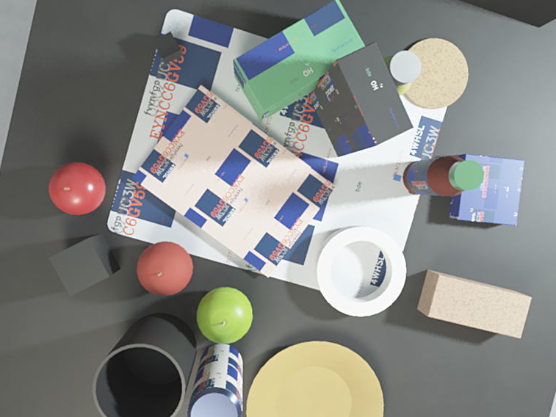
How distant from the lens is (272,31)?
569mm

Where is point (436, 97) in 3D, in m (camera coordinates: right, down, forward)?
(0.197, -0.138, 0.582)

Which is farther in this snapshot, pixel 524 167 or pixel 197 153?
pixel 524 167

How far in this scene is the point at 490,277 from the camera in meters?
0.60

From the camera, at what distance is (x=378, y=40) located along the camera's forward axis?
1.898 feet

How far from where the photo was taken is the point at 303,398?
23.23 inches

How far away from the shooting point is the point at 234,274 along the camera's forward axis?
580 millimetres

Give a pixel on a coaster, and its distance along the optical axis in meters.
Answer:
(438, 74), 0.581 meters

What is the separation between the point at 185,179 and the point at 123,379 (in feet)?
0.80

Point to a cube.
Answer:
(84, 263)

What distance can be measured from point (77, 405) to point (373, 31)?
589mm

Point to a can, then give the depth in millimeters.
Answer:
(217,390), 452 millimeters

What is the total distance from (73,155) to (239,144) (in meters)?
0.20

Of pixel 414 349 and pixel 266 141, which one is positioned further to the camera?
pixel 414 349

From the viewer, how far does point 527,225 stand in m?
0.60

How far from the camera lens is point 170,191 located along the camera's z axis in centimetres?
55.9

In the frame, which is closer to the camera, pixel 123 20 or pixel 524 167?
pixel 123 20

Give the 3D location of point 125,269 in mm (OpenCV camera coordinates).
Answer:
(-187, 75, 570)

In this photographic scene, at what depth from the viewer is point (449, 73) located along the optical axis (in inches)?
22.91

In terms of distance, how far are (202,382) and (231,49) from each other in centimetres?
38.1
